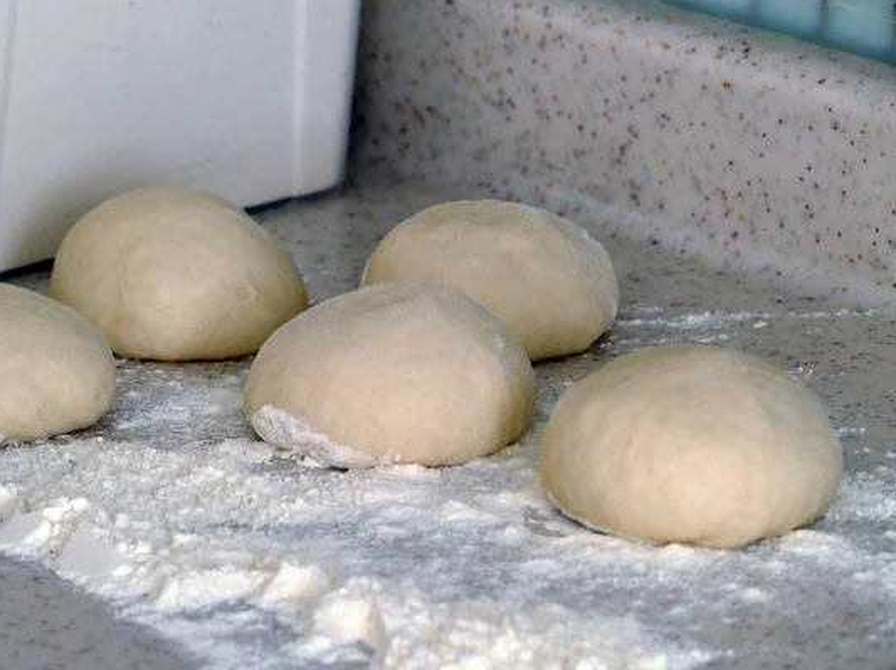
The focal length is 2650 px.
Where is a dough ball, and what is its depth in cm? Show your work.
Position in the image: (691, 449)
Edge pixels: (543, 442), (839, 455)
Span in the image = sqrt((839 - 543)^2 + (455 - 442)^2) = 296 px
Actual span ≈ 11.0 cm
Distance = focal length * actual span / span in the image = 2650 * 11.0 / 296 = 98.5 cm
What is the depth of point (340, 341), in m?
1.055
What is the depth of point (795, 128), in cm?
121.9
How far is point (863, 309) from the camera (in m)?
1.220
